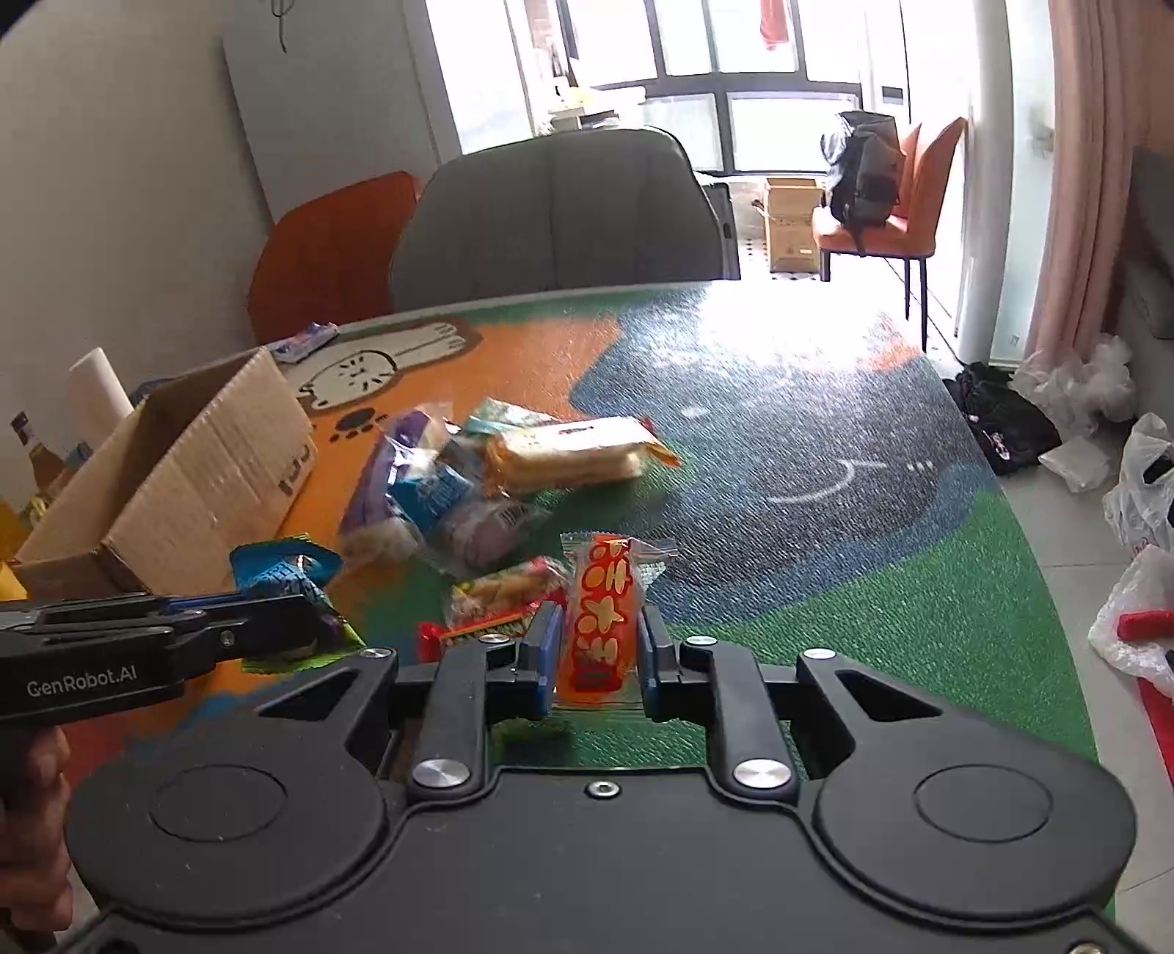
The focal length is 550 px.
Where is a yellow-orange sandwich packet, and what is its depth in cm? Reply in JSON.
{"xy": [569, 456], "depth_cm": 28.9}
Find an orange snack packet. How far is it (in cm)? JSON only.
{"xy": [602, 613], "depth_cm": 13.5}
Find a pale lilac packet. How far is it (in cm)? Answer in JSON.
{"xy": [488, 529], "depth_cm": 26.6}
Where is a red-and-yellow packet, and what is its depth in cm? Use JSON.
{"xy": [499, 599], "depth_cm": 23.8}
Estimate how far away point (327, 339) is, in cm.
59.4
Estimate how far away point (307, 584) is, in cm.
17.6
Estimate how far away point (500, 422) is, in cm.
33.8
